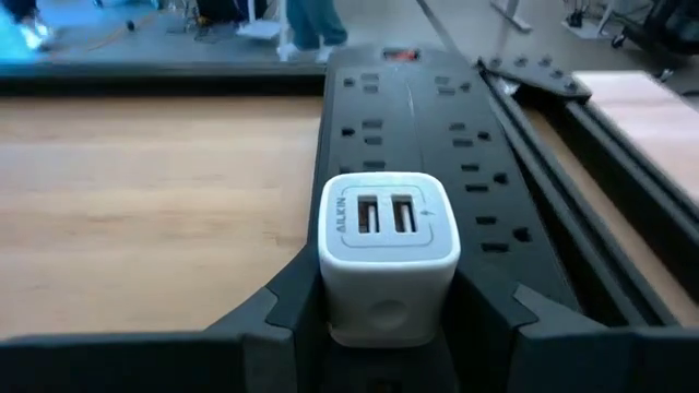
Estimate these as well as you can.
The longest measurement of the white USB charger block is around 4.8 centimeters.
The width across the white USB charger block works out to 3.0 centimeters.
